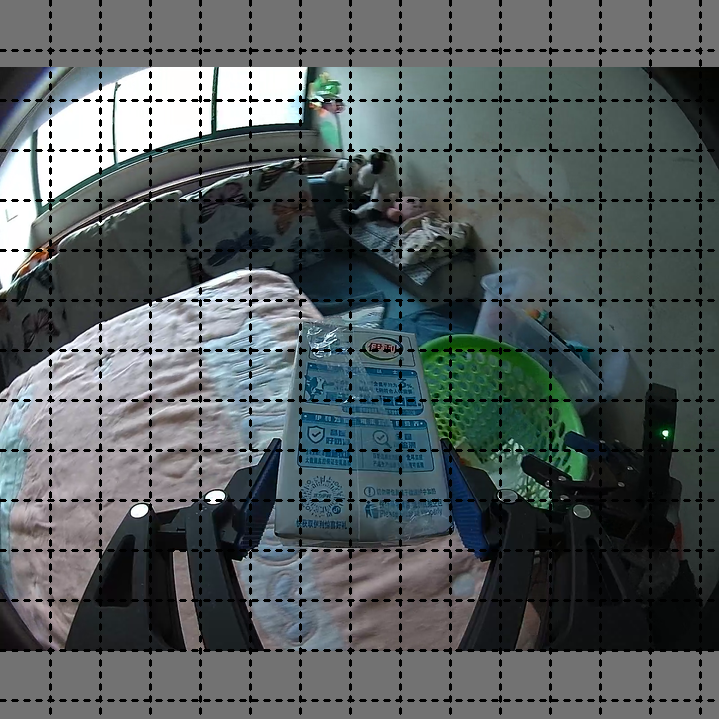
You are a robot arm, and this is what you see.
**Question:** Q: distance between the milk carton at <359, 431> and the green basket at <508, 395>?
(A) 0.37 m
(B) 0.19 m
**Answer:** A

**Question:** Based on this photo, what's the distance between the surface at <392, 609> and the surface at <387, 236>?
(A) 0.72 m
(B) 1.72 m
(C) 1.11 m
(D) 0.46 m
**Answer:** C

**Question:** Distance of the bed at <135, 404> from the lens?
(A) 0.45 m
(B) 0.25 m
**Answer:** B

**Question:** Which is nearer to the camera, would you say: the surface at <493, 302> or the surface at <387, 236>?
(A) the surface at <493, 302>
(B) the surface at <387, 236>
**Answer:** A

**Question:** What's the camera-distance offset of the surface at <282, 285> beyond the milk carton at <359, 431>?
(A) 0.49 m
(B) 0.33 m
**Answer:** B

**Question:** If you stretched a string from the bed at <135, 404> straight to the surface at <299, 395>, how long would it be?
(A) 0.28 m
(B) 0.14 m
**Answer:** A

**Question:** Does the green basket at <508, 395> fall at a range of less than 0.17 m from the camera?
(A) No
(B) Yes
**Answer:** A

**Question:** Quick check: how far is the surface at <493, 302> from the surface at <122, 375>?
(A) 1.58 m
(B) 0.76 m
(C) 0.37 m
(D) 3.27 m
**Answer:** B

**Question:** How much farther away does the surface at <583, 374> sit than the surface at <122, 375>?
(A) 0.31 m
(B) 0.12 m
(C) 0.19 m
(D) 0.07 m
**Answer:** C

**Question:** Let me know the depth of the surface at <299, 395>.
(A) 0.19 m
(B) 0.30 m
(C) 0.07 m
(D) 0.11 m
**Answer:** D

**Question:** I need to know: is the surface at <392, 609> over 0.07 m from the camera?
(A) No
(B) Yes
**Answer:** B

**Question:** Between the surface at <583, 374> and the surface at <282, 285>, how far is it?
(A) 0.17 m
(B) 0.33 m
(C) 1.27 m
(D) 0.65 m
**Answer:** D

